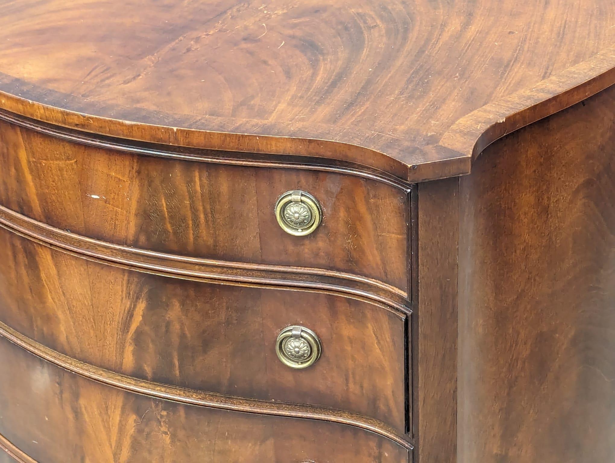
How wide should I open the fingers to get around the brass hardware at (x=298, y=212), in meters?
0.044 meters.

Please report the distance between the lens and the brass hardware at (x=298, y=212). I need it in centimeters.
103.5 centimeters.

